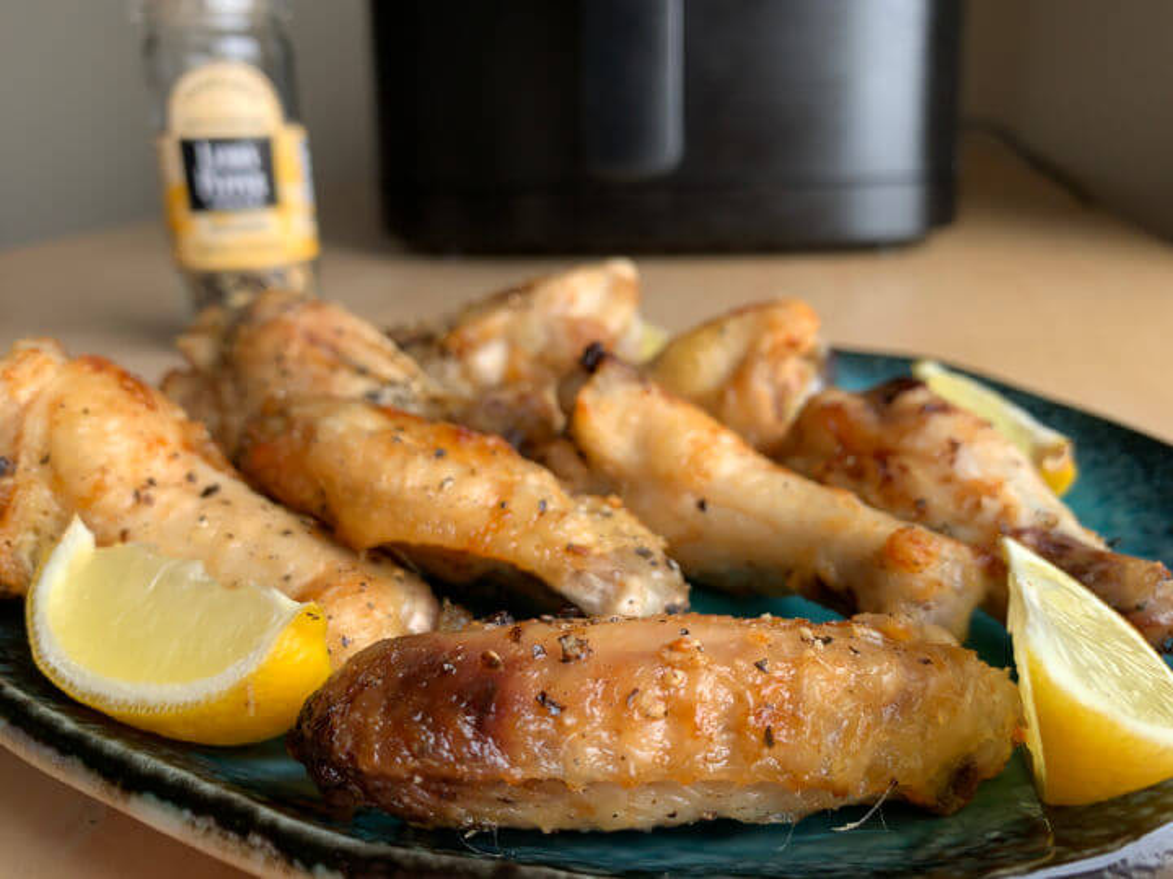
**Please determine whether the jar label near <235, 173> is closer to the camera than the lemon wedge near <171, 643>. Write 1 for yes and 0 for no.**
0

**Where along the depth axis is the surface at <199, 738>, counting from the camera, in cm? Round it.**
28 cm

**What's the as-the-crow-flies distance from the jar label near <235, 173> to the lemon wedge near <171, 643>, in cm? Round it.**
27 cm

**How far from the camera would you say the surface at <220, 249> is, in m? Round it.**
0.54 m

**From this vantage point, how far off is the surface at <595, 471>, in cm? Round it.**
35 cm

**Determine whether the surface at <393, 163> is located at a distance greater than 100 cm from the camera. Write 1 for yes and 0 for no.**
0

